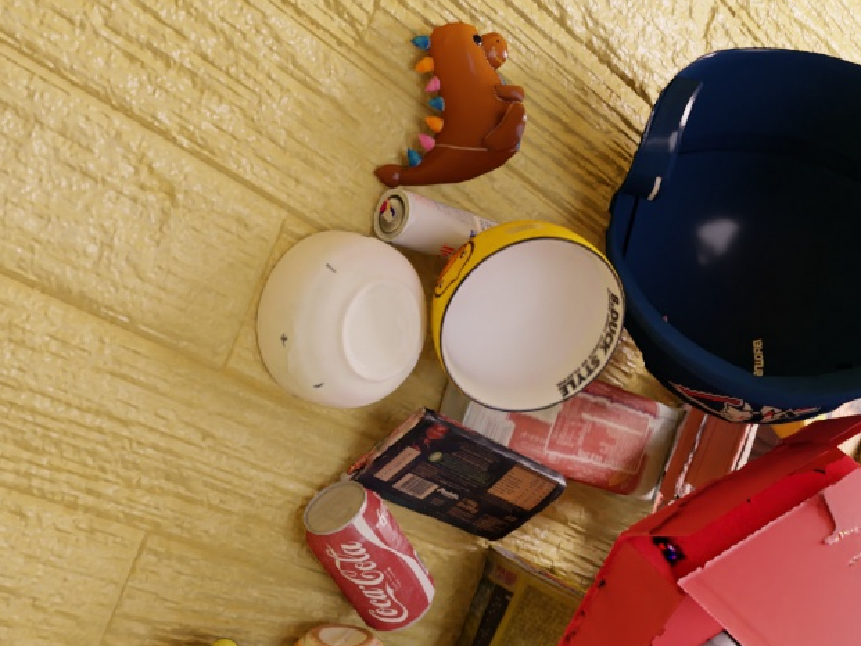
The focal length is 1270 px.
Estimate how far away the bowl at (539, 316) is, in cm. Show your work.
Edges: (429, 316), (623, 316)
Real span ≈ 11.9 cm
Span in the image = 623 - 429 = 194 px
Distance = focal length * real span / span in the image = 1270 * 11.9 / 194 = 77.9 cm
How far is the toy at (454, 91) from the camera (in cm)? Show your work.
Edges: (450, 22), (450, 184)
Real span ≈ 9.7 cm
Span in the image = 184 - 22 = 162 px
Distance = focal length * real span / span in the image = 1270 * 9.7 / 162 = 76.0 cm
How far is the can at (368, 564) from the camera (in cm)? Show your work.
Edges: (320, 489), (417, 621)
Real span ≈ 10.3 cm
Span in the image = sqrt((417 - 320)^2 + (621 - 489)^2) = 164 px
Distance = focal length * real span / span in the image = 1270 * 10.3 / 164 = 79.8 cm
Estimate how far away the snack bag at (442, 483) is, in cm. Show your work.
Edges: (347, 474), (564, 489)
Real span ≈ 14.3 cm
Span in the image = sqrt((564 - 347)^2 + (489 - 474)^2) = 218 px
Distance = focal length * real span / span in the image = 1270 * 14.3 / 218 = 83.3 cm
